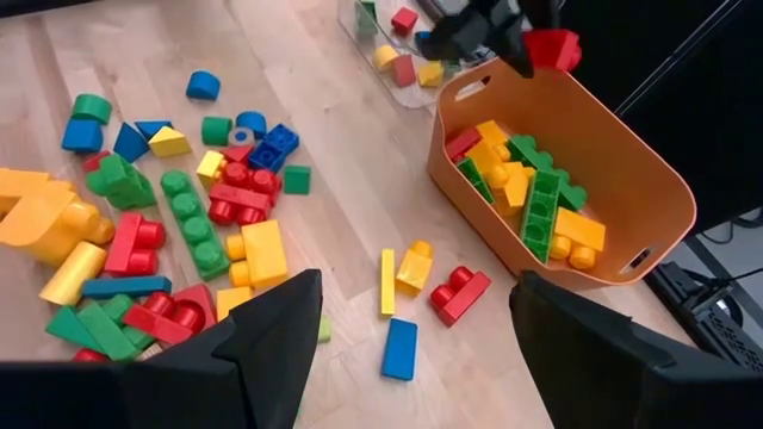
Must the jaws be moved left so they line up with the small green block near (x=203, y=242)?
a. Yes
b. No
a. Yes
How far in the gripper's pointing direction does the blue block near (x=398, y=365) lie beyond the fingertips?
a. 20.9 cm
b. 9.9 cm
a. 20.9 cm
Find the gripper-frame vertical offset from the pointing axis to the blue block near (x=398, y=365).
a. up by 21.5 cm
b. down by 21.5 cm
b. down by 21.5 cm
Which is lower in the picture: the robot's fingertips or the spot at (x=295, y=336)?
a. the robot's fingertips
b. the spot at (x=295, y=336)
b. the spot at (x=295, y=336)
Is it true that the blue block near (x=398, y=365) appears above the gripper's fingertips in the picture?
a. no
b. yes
a. no
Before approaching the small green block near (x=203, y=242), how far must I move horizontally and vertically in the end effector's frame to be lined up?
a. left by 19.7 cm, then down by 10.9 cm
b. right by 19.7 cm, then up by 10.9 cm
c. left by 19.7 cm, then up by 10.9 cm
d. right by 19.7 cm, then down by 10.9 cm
a. left by 19.7 cm, then down by 10.9 cm
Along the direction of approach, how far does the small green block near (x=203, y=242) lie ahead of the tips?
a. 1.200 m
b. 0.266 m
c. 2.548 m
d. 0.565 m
b. 0.266 m
